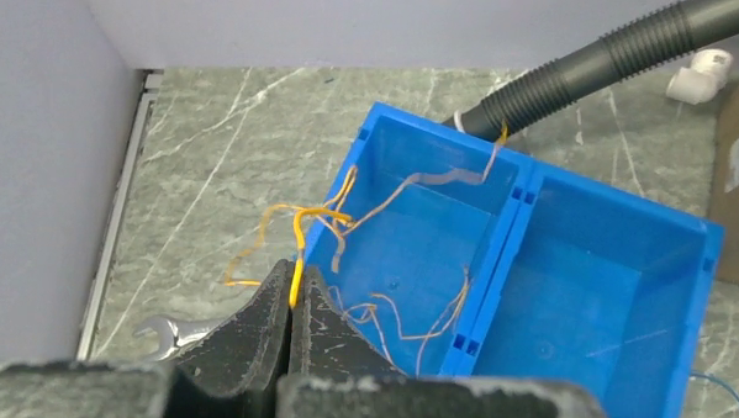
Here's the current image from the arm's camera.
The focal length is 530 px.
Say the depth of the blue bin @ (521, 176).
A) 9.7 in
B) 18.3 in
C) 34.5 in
B)
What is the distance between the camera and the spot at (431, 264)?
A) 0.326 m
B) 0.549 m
B)
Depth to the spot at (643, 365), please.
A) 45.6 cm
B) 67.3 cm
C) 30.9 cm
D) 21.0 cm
A)
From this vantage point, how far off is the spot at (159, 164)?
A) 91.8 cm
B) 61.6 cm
B)
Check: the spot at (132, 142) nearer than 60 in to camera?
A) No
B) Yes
B)
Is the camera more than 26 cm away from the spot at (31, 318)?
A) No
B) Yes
B)
